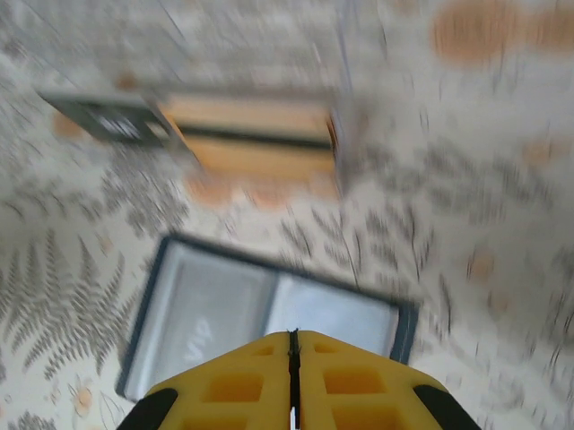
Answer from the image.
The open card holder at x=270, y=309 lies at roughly 19 cm from the camera.
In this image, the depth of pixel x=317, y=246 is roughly 20 cm.
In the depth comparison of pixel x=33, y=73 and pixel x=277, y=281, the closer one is pixel x=277, y=281.
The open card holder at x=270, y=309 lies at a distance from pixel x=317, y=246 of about 4 cm.
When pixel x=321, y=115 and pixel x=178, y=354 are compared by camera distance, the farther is pixel x=178, y=354.
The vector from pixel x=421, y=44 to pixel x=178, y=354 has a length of 22 cm.
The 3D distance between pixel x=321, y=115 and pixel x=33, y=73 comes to 30 cm.
